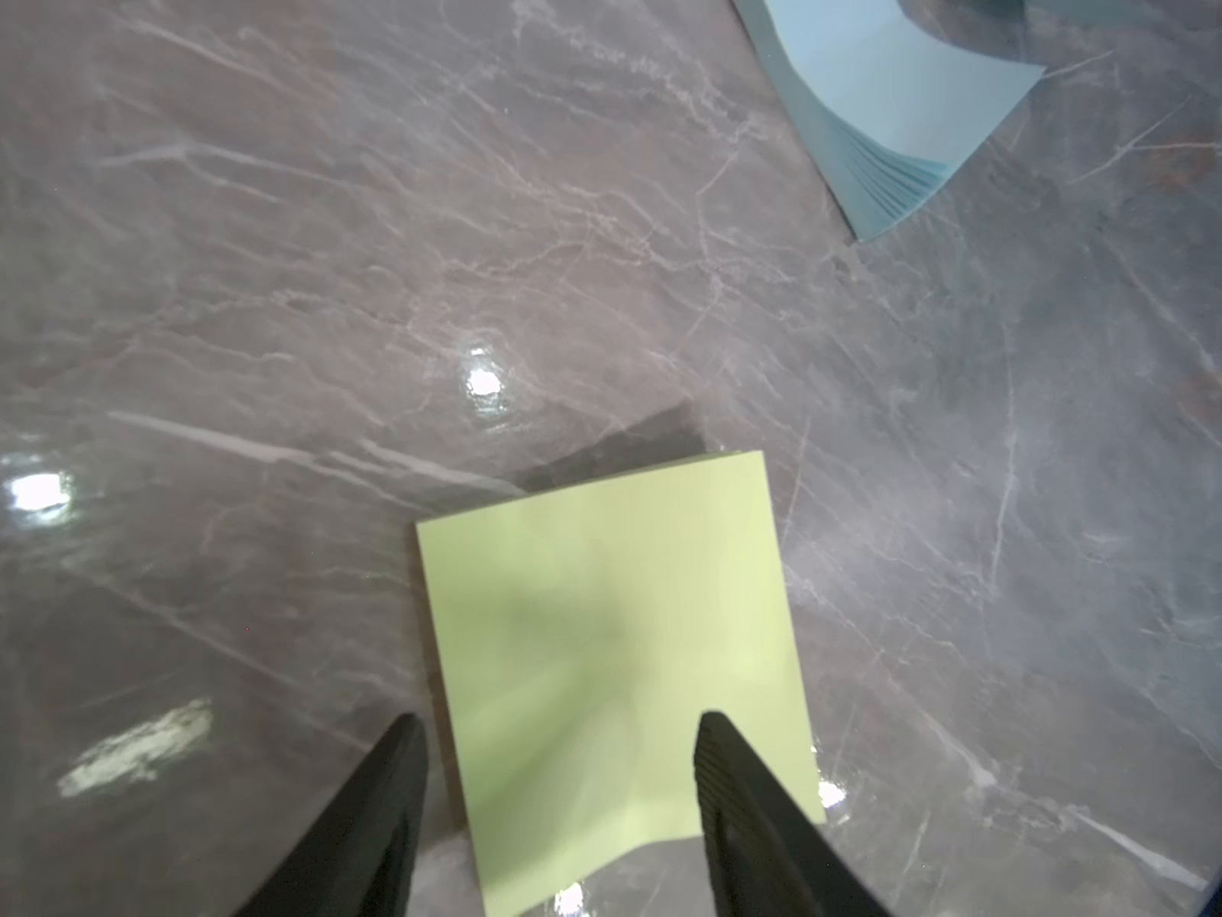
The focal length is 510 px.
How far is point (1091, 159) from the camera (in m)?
0.21
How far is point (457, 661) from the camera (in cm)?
10.1
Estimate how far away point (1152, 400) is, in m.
0.22
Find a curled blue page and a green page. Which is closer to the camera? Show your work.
Curled blue page: pixel (893, 100), depth: about 14.3 cm
Green page: pixel (608, 590), depth: about 11.0 cm
Comparison: 11.0 < 14.3
Closer to the camera: green page
